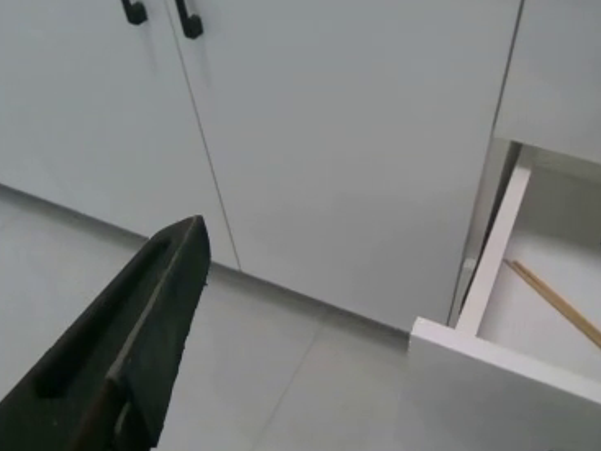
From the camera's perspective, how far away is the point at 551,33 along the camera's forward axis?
0.45 m

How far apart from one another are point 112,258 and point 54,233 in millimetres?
150

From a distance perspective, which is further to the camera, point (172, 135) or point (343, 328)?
point (343, 328)

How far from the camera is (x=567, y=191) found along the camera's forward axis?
714 mm

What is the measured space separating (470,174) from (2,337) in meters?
0.91

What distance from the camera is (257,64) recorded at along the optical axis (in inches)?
24.90

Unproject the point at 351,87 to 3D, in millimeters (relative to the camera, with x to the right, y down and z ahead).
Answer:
(55, -149, 593)

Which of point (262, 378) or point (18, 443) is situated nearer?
point (18, 443)

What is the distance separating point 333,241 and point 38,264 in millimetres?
676

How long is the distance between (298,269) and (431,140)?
378 mm

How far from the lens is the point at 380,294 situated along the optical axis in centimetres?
84.1

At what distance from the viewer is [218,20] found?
2.015 feet

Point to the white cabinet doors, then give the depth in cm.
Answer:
(338, 102), 61.6 cm

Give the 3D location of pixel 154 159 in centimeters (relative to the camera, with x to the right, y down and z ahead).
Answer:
(-21.9, -9.9, 86.0)

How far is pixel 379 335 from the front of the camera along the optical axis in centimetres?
98.5

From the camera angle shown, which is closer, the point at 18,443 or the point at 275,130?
the point at 18,443

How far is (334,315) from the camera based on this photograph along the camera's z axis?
1021 millimetres

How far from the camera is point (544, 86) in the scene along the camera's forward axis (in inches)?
19.11
